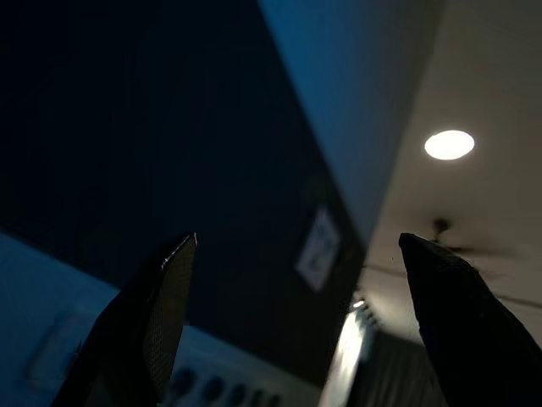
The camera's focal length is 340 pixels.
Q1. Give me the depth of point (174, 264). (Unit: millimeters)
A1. 86 mm

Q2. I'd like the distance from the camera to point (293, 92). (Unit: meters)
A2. 0.355 m

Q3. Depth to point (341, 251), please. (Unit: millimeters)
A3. 504 mm

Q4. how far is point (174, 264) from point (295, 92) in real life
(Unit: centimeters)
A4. 30.8 cm

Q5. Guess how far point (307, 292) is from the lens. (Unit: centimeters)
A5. 42.9 cm

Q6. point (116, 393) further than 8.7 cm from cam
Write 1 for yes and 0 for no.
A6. 0

